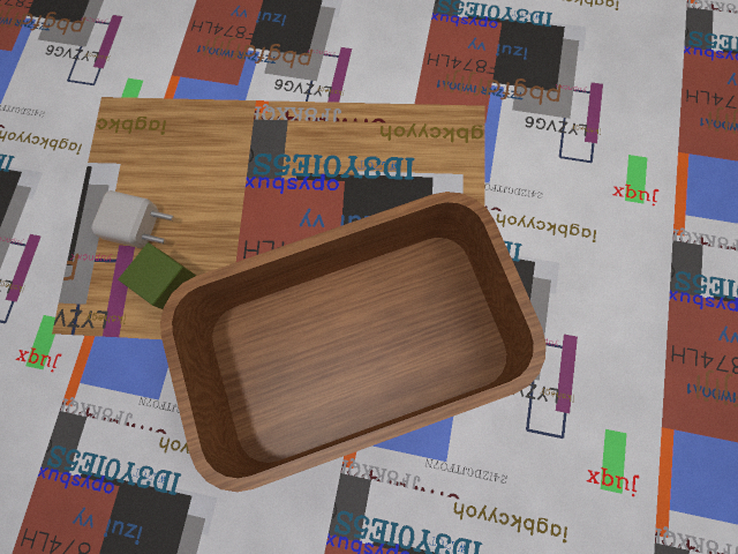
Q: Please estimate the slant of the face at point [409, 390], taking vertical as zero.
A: 90 deg.
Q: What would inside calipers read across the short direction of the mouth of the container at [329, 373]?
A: 112 mm.
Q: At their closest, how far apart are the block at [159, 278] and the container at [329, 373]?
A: 27 mm.
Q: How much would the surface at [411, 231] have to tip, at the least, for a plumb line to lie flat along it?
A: 0 deg.
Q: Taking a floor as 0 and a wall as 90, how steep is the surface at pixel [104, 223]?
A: 2 deg.
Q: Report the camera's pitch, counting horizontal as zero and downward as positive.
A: 76 deg.
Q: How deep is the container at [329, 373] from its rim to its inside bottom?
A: 67 mm.
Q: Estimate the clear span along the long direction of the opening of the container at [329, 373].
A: 195 mm.
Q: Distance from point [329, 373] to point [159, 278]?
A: 134 mm.
